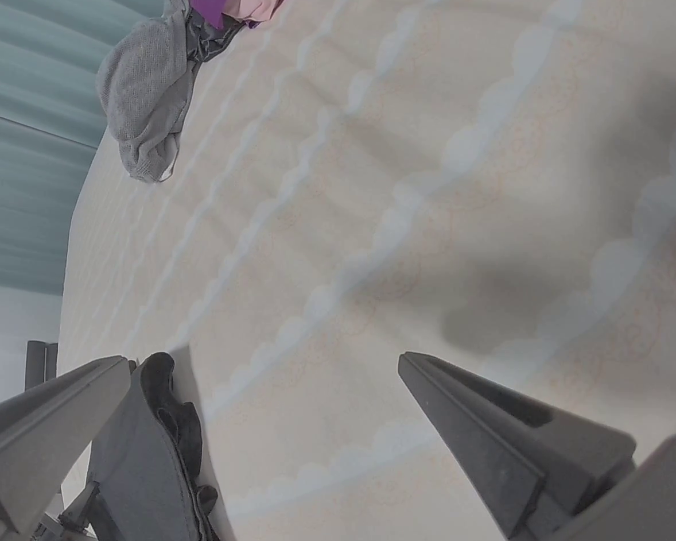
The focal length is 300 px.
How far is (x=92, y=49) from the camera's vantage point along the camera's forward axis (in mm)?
799

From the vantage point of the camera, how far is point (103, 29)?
2.505 feet

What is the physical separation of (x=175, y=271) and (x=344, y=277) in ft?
0.656

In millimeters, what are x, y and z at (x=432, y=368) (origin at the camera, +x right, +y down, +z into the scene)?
(29, 29, 90)

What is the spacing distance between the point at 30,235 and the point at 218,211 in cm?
226.5

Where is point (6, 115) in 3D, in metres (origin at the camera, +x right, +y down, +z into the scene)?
(-1.618, -0.715, 0.739)

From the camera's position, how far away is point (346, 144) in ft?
0.532

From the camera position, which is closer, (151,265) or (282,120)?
(282,120)

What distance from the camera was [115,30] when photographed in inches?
31.43

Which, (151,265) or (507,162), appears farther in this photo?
(151,265)

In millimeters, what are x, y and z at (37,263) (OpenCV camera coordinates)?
(-2250, 61, 1544)

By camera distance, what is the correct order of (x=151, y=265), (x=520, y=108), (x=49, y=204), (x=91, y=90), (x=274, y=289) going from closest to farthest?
(x=520, y=108) < (x=274, y=289) < (x=151, y=265) < (x=91, y=90) < (x=49, y=204)

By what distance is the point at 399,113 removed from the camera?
14.4 cm

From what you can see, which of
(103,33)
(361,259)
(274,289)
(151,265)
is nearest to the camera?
(361,259)

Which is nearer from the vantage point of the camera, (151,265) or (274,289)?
(274,289)

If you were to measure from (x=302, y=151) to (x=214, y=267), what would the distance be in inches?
4.67

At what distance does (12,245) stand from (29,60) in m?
1.405

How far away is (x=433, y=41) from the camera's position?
0.132 meters

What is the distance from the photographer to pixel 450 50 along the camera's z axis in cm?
12.7

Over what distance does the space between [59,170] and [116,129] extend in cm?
160.5

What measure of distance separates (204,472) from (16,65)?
1746mm

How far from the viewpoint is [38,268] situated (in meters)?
1.580

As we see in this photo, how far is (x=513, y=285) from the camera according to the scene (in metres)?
0.111
